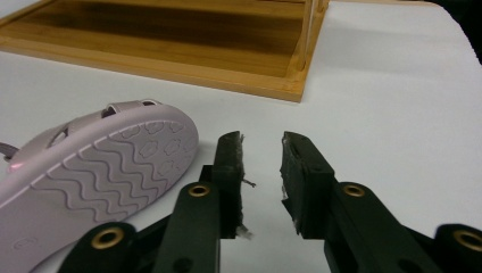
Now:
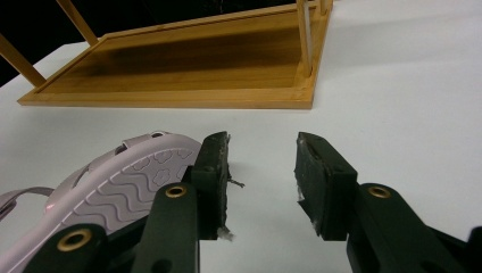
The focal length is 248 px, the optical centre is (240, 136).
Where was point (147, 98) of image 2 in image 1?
[127, 62]
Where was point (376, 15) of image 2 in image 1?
[368, 23]
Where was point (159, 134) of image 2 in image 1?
[151, 103]
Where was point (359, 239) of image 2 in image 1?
on the gripper
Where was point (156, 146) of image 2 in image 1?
[148, 115]
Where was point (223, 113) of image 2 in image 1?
[210, 92]
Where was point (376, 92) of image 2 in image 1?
[362, 97]
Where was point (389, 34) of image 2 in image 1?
[378, 44]
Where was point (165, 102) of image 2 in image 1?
[148, 71]
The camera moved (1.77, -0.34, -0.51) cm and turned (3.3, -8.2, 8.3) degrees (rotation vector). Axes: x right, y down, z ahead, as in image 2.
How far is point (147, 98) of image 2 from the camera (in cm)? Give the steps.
Match in image 1: (127, 62)
Lens distortion: small
Without the rotation = (127, 62) rotated by (-3.3, 8.2, -8.3) degrees = (161, 94)
Disparity in x = 161 - 147 = 14 px
Pixels from centre = 161 - 240 = -79 px
Depth = (focal length × move right - pixels from centre × move ahead) / disparity = (248 × 1.77 - (-79) × (-0.51)) / 14 = (438.96 - 40.29) / 14 = 398.67 / 14 = 28.5 cm
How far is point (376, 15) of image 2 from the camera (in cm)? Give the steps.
Match in image 1: (368, 23)
Lens distortion: small
Without the rotation = (368, 23) rotated by (-3.3, 8.2, -8.3) degrees = (394, 10)
Disparity in x = 394 - 376 = 18 px
Pixels from centre = 394 - 240 = 154 px
Depth = (focal length × move right - pixels from centre × move ahead) / disparity = (248 × 1.77 - 154 × (-0.51)) / 18 = (438.96 - (-78.54)) / 18 = 517.5 / 18 = 28.8 cm
